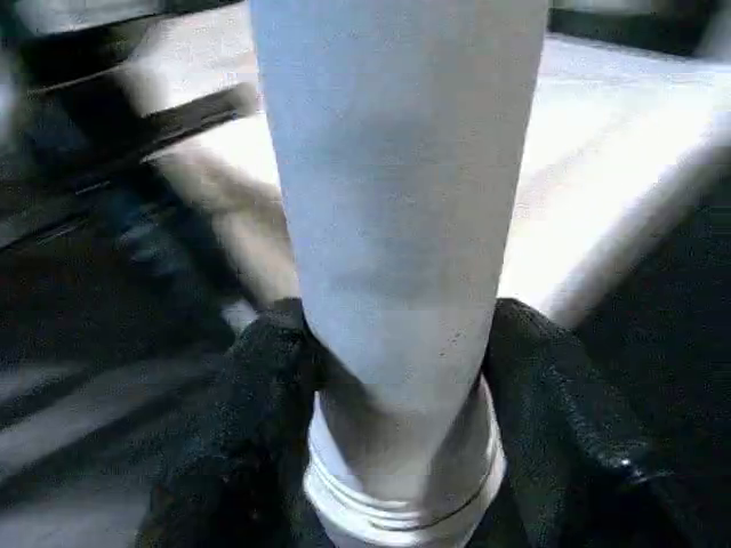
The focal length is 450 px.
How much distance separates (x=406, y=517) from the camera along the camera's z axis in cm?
9.2

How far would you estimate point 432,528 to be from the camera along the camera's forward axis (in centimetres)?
9.2

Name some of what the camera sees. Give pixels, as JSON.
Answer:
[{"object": "leg", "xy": [388, 206]}]

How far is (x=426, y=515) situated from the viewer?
0.301ft

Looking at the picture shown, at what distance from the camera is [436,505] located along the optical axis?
0.092 meters

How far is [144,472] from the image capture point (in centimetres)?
15.8
